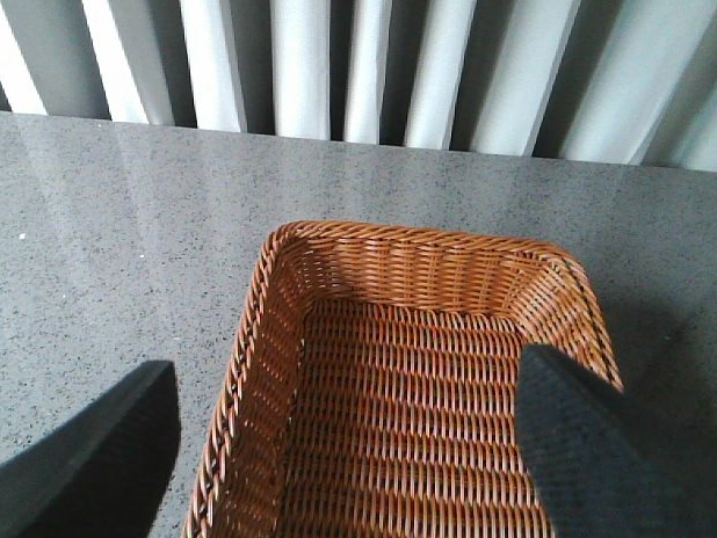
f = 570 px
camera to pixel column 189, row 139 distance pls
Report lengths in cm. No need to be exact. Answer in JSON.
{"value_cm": 63}

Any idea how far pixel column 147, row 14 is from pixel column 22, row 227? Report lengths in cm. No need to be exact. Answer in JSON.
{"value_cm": 24}

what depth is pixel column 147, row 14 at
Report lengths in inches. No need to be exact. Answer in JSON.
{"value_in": 22}

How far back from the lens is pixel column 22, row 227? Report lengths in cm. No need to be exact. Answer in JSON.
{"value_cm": 52}

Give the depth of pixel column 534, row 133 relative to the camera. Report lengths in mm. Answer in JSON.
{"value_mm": 629}

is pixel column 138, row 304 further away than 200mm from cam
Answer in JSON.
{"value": true}

